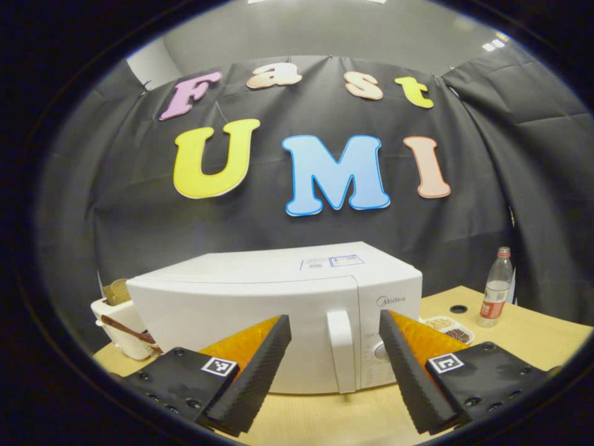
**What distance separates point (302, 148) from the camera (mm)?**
Its depth is about 680 millimeters.

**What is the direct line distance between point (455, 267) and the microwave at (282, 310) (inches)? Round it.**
About 32 inches.

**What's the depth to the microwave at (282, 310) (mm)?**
Maybe 199 millimeters.

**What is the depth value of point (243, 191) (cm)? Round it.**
It's 66 centimeters away.

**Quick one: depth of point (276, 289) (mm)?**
About 204 millimeters from the camera.

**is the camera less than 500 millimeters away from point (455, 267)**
No

